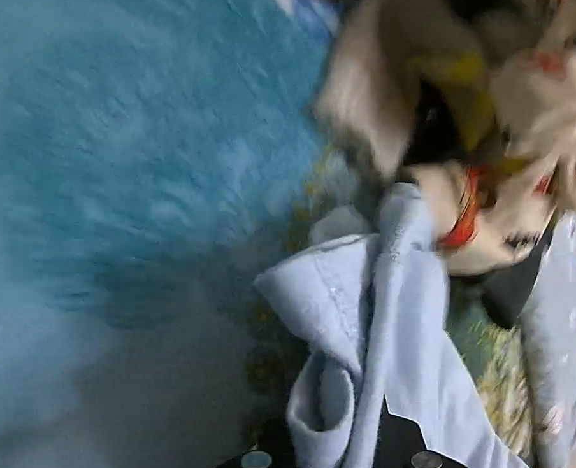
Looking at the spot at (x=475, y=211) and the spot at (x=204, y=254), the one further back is the spot at (x=475, y=211).
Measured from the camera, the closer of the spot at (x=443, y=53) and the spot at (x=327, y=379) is the spot at (x=327, y=379).
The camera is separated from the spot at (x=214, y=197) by 7 in.
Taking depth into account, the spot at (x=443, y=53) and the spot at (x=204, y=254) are 9 in apart.
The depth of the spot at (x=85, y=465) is 5 in.
